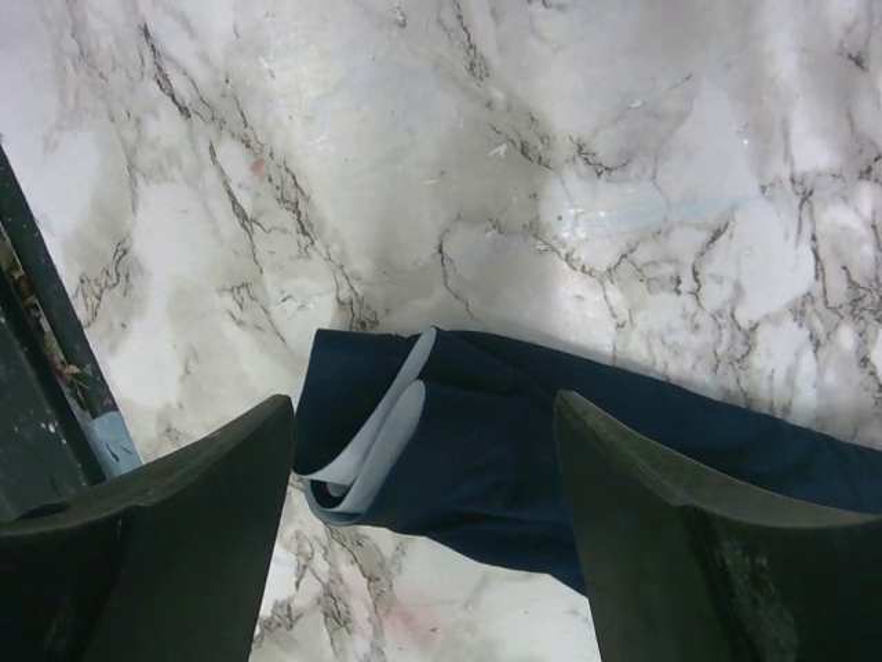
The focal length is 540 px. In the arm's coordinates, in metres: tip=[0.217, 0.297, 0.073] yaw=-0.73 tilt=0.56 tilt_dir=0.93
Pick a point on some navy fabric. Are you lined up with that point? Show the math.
Navy fabric: at (473, 486)
Spot straight below the gripper: (429, 374)
Offset right in the picture ≈ 0.015 m
Offset up in the picture ≈ -0.045 m
Picture right, in the arm's axes = (cos(yaw), sin(yaw)) = (cos(-0.73), sin(-0.73)) = (0.745, -0.667)
Picture up, in the arm's axes = (-sin(yaw), cos(yaw)) = (0.667, 0.745)
Move = offset right · picture right + offset up · picture up = 0.015 · (0.745, -0.667) + (-0.045) · (0.667, 0.745) = (-0.019, -0.044) m
Target = tip + move = (0.217, 0.297) + (-0.019, -0.044) = (0.198, 0.253) m
Length of the move = √((-0.019)² + (-0.044)²) = 0.048 m
Lined up (within 0.02 m)? 0.048 ≥ 0.02, so no
